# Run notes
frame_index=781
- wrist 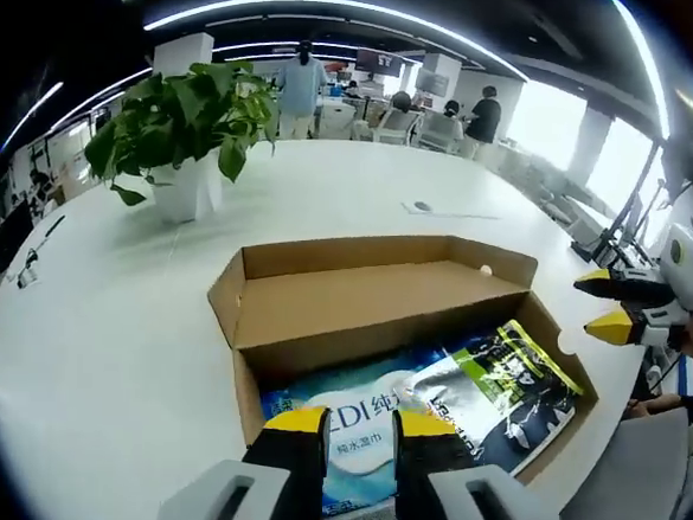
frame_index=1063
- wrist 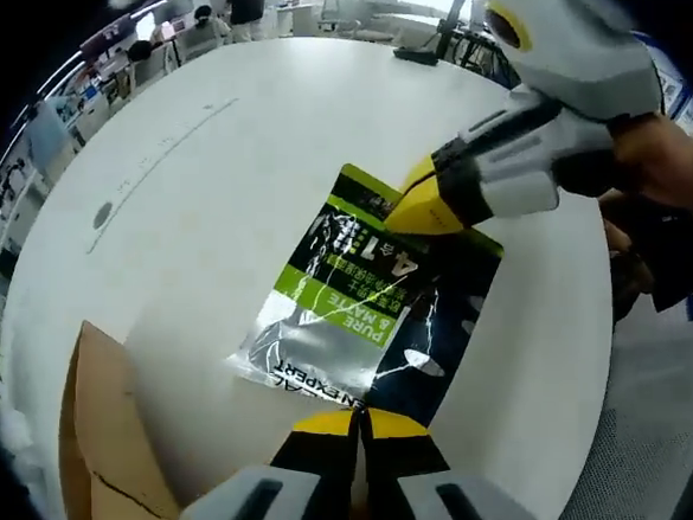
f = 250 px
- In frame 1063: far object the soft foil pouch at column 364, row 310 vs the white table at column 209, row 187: white table
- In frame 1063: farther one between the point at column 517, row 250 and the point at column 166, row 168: point at column 166, row 168
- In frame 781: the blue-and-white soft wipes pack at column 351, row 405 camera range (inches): 6.6
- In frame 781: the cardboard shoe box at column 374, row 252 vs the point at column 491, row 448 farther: cardboard shoe box at column 374, row 252
